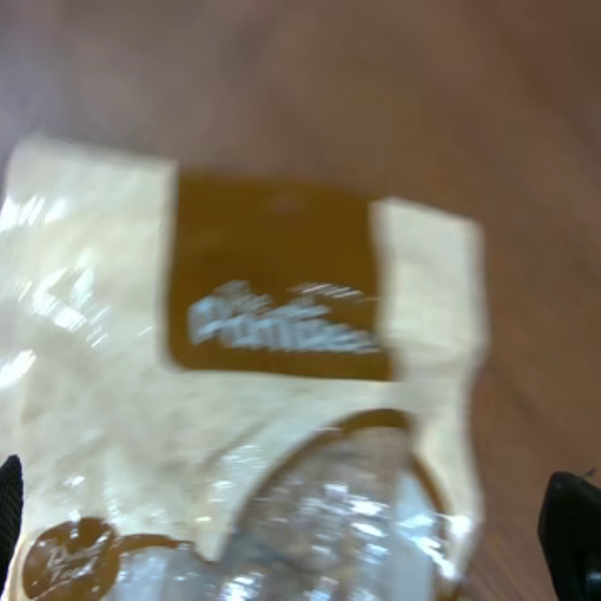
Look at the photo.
The gap from the gripper tips to the snack packet at 231,318 is around 3.4 inches.
